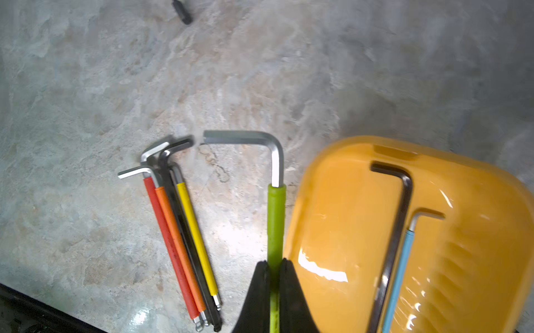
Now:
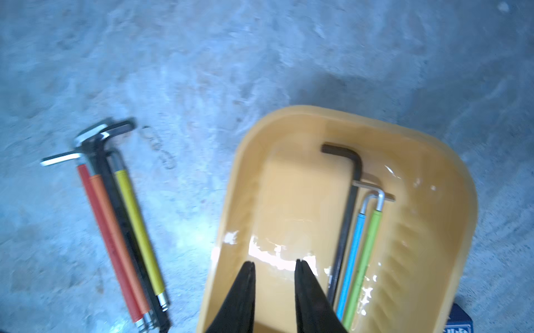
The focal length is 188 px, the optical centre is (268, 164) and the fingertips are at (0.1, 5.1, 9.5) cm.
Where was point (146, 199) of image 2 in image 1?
[202, 209]
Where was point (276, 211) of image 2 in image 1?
[324, 225]
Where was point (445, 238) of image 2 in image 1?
[504, 262]
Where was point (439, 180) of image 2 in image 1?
[497, 204]
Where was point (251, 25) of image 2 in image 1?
[303, 50]
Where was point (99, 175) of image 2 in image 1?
[162, 187]
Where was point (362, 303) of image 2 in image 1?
[410, 318]
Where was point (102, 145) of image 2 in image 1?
[166, 160]
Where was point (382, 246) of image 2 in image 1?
[430, 262]
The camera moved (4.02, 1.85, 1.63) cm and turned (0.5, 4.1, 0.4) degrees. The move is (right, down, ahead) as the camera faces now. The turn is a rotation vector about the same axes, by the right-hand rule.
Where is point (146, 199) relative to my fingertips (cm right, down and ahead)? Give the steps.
Same point in image 1: (202, 209)
Lens distortion: small
Corrected for the turn = (202, 209) rotated by (-0.5, -4.1, -0.4) degrees = (187, 213)
Shift in x = 187 - 146 = 41 px
Pixels from centre = 187 - 268 = -81 px
Depth = (focal length * move right - pixels from centre * move ahead) / shift = (188 * 4.02 - (-81) * 1.63) / 41 = (755.76 - (-132.03)) / 41 = 887.79 / 41 = 21.7 cm
Right of the camera ~ -14.2 cm
Down from the camera ~ 3.8 cm
From the fingertips = (right, down, depth) - fingertips = (-14.2, 3.8, 21.7) - (0.1, 5.1, 9.5) = (-14.3, -1.3, 12.2) cm
If I closed now, would that point be between the fingertips? no
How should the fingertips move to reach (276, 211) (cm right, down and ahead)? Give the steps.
Same point in image 1: (324, 225)
Lens distortion: small
Corrected for the turn = (324, 225) rotated by (-0.5, -4.1, -0.4) degrees = (310, 225)
Shift in x = 310 - 276 = 34 px
Pixels from centre = 310 - 268 = 42 px
Depth = (focal length * move right - pixels from centre * move ahead) / shift = (188 * 4.02 - 42 * 1.63) / 34 = (755.76 - 68.46) / 34 = 687.3 / 34 = 20.2 cm
Right of the camera ~ 0.8 cm
Down from the camera ~ 4.7 cm
From the fingertips = (right, down, depth) - fingertips = (0.8, 4.7, 20.2) - (0.1, 5.1, 9.5) = (0.7, -0.4, 10.7) cm
If I closed now, would that point be between the fingertips? no
